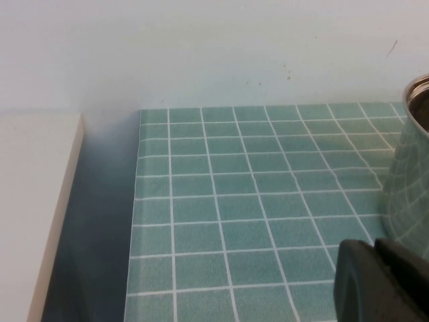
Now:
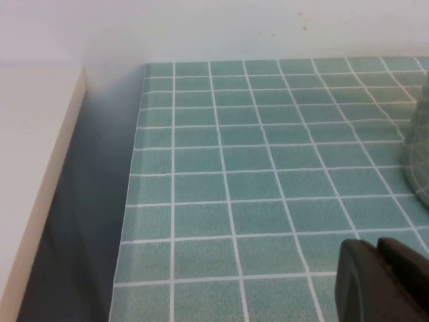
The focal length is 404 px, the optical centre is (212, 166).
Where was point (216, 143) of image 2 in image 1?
[211, 192]
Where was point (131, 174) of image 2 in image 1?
[133, 225]
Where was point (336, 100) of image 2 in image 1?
[319, 147]
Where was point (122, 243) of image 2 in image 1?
[128, 295]
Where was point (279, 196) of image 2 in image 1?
[271, 246]
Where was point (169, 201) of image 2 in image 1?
[169, 252]
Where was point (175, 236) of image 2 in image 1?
[177, 288]
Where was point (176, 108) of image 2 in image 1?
[172, 156]
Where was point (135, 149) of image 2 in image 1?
[136, 198]
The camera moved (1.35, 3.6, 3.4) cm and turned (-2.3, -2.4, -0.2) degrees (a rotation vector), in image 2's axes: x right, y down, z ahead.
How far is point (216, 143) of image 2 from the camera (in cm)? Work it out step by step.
In image 1: (211, 192)
Lens distortion: small
With the camera's turn undone = (211, 192) rotated by (2.3, 2.4, 0.2) degrees = (228, 176)
Parallax in y = 176 − 143 = 33 px
Pixels from centre = 176 − 166 = 10 px
Depth = (focal length × move down − pixels from centre × move ahead) ÷ parallax = (404 × 3.6 − 10 × 3.4) ÷ 33 = (1454.4 − 34) ÷ 33 = 1420.4 ÷ 33 = 43.0 cm
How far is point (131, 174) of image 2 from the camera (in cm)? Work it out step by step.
In image 1: (133, 225)
Lens distortion: small
With the camera's turn undone = (133, 225) rotated by (2.3, 2.4, 0.2) degrees = (151, 208)
Parallax in y = 208 − 174 = 34 px
Pixels from centre = 208 − 166 = 42 px
Depth = (focal length × move down − pixels from centre × move ahead) ÷ parallax = (404 × 3.6 − 42 × 3.4) ÷ 34 = (1454.4 − 142.8) ÷ 34 = 1311.6 ÷ 34 = 38.6 cm
